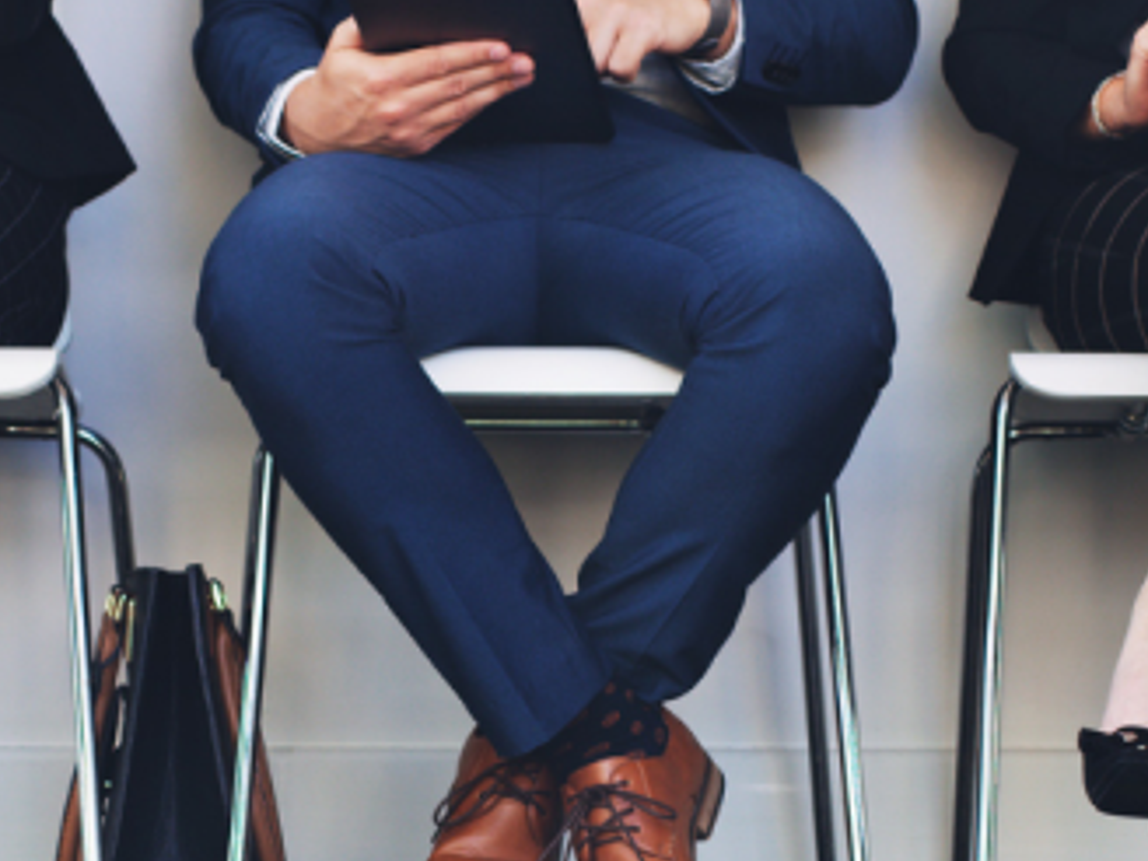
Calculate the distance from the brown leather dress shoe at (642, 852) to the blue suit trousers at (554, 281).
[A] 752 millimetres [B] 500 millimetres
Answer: B
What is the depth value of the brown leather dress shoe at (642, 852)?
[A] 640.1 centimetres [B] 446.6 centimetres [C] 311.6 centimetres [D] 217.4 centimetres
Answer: D
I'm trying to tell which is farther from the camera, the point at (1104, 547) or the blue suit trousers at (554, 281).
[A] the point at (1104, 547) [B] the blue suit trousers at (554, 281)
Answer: A
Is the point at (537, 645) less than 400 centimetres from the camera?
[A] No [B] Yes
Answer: B
